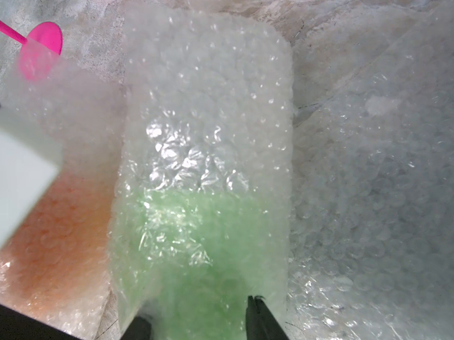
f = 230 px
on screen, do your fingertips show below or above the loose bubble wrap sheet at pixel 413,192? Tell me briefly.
The fingertips appear below the loose bubble wrap sheet at pixel 413,192 in the picture.
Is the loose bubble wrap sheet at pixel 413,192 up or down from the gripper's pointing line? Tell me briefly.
Move the gripper up.
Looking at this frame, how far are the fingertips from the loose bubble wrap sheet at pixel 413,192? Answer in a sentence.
The fingertips are 5.7 inches from the loose bubble wrap sheet at pixel 413,192.
